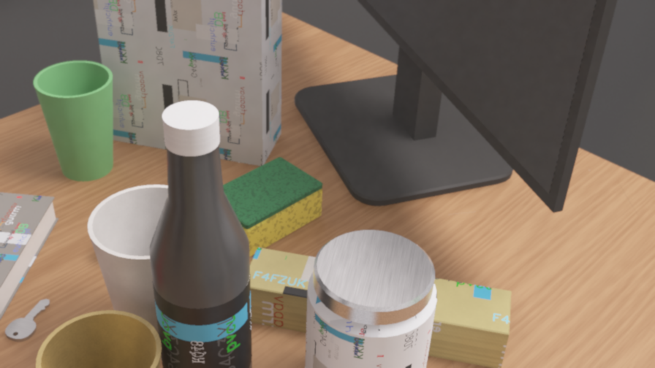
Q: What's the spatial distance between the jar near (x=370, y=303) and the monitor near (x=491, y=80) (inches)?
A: 9.8 inches
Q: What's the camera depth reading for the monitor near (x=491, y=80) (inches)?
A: 25.7 inches
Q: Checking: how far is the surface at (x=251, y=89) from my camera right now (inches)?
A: 30.0 inches
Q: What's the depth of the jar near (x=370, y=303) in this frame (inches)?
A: 19.2 inches
